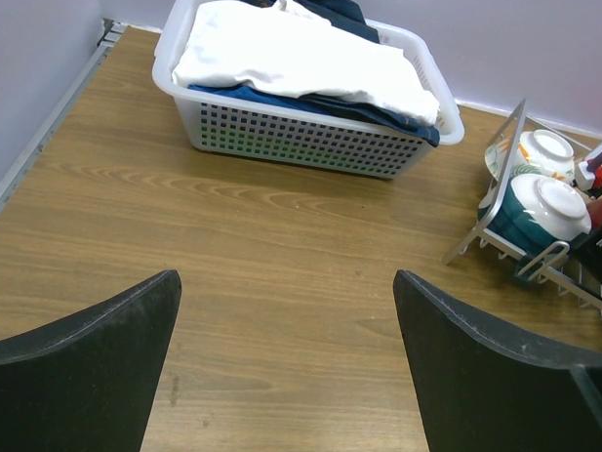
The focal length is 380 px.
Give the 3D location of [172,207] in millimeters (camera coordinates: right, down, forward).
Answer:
(-138, -20, 411)

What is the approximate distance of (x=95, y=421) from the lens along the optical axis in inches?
3.52

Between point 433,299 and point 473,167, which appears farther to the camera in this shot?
point 473,167

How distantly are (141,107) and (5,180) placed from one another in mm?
178

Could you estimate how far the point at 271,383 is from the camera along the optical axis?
32.2 centimetres

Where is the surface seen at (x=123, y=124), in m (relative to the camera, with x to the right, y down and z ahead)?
(-0.219, -0.125, 0.471)

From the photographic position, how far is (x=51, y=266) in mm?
341

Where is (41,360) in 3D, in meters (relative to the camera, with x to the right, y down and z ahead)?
(-0.049, 0.026, 0.071)

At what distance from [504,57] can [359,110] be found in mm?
435

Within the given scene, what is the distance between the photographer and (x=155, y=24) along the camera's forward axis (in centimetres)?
63.4

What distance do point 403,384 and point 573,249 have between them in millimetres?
205

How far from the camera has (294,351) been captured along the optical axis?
0.344m

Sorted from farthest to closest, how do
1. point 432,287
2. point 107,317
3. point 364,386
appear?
point 364,386, point 432,287, point 107,317

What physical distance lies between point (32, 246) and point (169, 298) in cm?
29.1

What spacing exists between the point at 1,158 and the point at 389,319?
0.458 meters

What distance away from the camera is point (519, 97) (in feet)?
2.351

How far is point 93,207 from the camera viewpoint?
38.9 centimetres

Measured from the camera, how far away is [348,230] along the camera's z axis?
1.469 feet

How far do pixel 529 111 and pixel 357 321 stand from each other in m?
0.620

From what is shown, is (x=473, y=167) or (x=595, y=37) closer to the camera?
(x=473, y=167)

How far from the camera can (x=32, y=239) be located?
0.353 m

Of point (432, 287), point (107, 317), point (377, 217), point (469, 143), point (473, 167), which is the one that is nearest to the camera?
point (107, 317)

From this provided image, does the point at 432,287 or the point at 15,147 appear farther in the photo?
the point at 15,147
